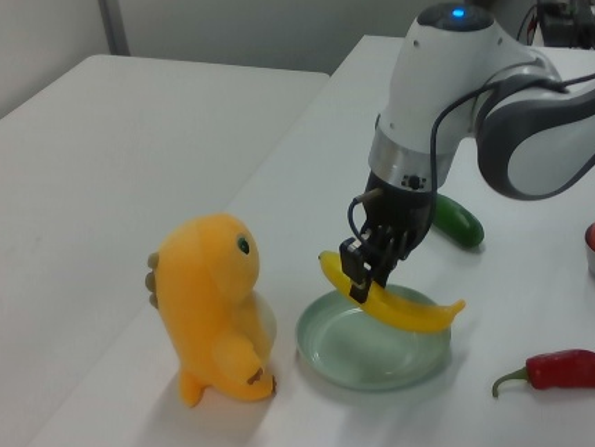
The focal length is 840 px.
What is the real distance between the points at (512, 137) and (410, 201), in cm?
16.5
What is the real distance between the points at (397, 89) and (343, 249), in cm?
19.1
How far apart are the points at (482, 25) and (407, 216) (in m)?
0.217
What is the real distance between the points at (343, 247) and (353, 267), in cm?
2.8
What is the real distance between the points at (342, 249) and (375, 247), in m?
0.040
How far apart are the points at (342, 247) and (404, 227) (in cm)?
7.1
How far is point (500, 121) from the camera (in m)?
0.768
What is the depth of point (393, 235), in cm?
94.6
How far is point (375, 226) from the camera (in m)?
0.923
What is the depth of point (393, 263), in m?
1.002
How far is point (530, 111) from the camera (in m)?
0.751
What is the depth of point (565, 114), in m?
0.745
